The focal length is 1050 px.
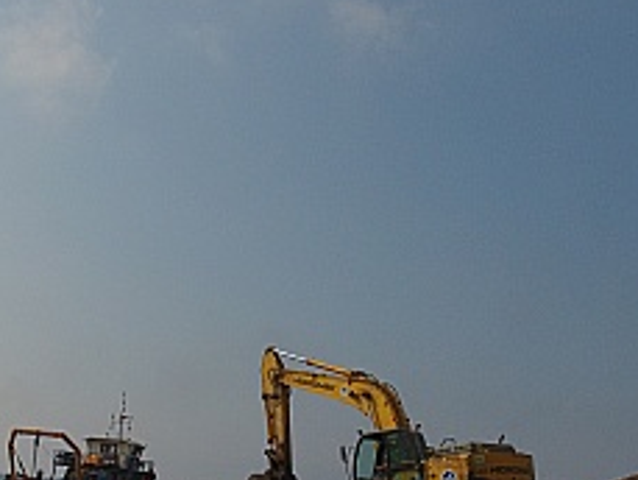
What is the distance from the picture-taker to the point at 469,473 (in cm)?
2084

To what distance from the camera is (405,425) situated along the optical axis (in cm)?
2422

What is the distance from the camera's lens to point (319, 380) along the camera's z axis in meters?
27.1

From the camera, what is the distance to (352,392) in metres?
26.0
